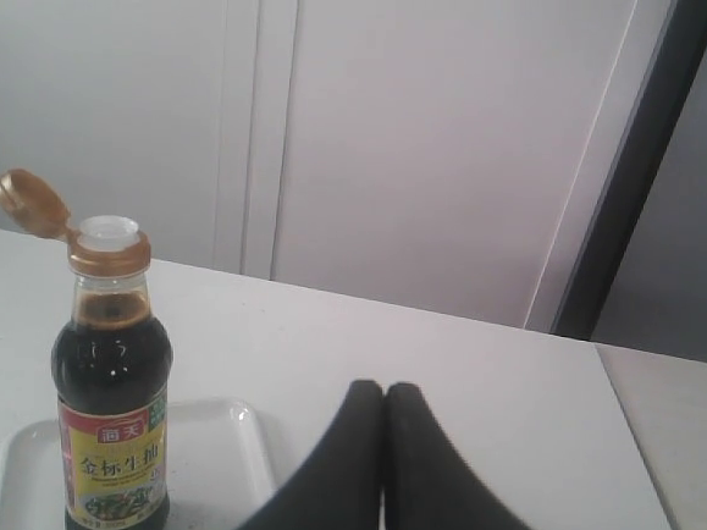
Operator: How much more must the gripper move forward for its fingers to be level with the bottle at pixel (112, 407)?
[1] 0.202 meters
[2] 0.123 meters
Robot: 1
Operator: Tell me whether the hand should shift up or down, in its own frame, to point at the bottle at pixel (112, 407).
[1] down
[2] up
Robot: 1
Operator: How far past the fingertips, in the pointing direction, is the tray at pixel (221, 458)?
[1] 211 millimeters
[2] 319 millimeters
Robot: 2
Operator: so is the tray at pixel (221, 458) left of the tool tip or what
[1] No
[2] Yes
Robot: 2
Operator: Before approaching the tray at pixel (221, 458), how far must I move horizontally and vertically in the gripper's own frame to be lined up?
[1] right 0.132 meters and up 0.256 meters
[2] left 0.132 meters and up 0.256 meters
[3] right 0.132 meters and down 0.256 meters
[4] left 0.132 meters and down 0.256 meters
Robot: 4
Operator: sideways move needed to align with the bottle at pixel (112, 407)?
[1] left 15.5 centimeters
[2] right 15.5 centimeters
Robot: 1
